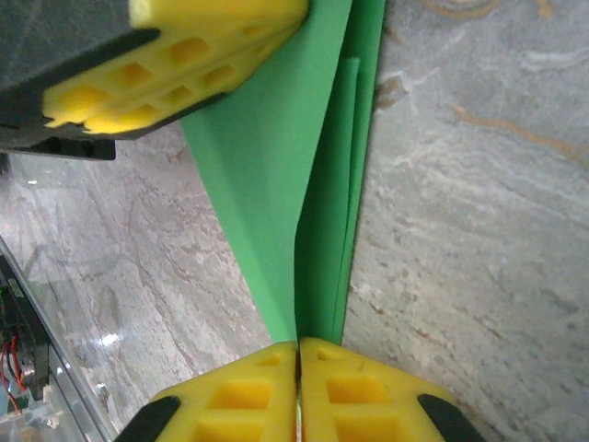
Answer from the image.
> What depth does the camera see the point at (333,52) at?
7.7 cm
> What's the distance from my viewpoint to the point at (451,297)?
7.0 cm
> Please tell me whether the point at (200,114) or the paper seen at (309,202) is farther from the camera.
the point at (200,114)
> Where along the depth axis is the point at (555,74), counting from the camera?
5.6 cm
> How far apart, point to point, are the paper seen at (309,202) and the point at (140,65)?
4.7 cm
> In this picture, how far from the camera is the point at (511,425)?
6.4 cm
